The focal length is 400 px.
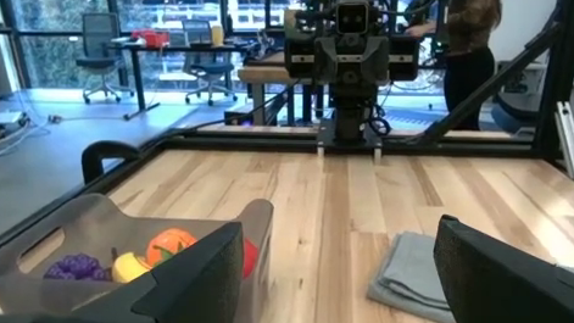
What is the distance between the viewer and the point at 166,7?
4.409 metres

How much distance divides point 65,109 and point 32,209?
2.525 metres

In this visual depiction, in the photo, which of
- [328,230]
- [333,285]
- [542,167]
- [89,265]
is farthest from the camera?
[542,167]

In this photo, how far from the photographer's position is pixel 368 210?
53.2 centimetres

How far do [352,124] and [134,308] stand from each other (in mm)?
698

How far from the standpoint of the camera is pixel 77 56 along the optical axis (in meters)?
4.655

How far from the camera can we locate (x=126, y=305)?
0.062m

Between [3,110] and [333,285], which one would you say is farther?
[3,110]

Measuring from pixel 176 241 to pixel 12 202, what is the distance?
292.0cm

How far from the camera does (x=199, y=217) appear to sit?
1.711 ft

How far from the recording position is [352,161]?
711 millimetres

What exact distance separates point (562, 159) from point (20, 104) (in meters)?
5.239

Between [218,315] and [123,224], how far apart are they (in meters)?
0.356

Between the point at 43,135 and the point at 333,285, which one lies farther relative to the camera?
the point at 43,135

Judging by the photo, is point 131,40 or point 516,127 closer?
point 516,127

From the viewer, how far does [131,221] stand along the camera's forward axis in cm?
40.4

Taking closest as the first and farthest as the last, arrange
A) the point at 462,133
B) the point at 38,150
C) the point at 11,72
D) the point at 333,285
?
1. the point at 333,285
2. the point at 462,133
3. the point at 38,150
4. the point at 11,72

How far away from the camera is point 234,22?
4.400m

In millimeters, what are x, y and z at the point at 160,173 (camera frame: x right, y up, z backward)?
(-214, -21, -674)

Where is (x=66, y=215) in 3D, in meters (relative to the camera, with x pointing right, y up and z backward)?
(-0.204, -0.050, -0.369)

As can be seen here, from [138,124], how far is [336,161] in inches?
155.79

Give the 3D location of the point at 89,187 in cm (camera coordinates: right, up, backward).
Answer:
(-28.9, -3.8, -58.6)

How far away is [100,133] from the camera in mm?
4108
